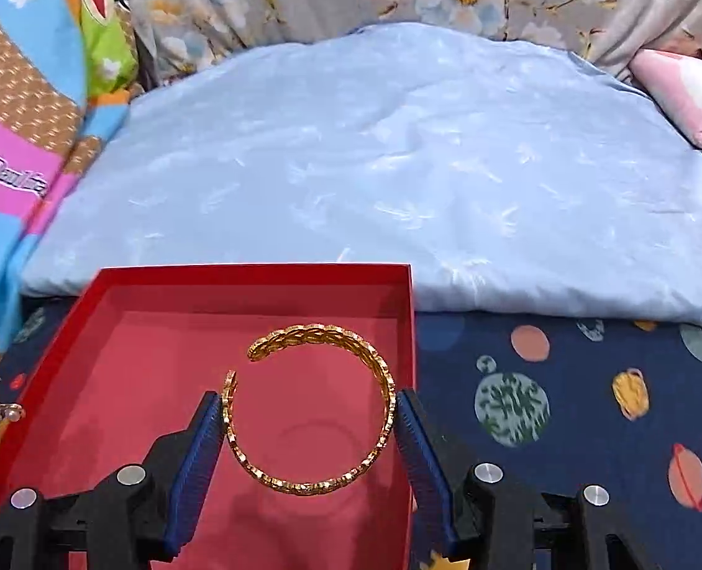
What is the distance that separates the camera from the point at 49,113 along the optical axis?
1.348 ft

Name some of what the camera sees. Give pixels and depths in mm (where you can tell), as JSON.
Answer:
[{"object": "red box", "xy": [109, 359], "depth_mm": 255}, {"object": "gold bangle", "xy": [314, 416]}, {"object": "pale blue quilt", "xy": [401, 167], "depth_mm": 368}, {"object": "navy planet-print sheet", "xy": [586, 416], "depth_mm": 206}]

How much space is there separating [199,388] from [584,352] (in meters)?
0.274

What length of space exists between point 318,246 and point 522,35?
89.2cm

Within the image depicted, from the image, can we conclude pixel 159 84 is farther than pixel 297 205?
Yes

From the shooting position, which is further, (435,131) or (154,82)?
(154,82)

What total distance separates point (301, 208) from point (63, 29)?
1.977ft

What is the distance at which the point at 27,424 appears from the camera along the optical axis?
0.175 m

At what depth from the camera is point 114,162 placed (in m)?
0.448

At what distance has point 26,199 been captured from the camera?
33.7cm

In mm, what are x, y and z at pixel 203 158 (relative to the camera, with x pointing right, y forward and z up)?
(-170, 414, 153)

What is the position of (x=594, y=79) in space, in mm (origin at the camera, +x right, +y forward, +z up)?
(598, 693, 495)

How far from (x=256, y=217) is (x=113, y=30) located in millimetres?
712

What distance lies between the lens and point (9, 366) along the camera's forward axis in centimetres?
25.5

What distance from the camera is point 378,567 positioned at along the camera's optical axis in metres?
0.152

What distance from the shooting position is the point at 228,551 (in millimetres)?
158

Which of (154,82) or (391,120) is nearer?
(391,120)

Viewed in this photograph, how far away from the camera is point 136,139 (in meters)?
0.507
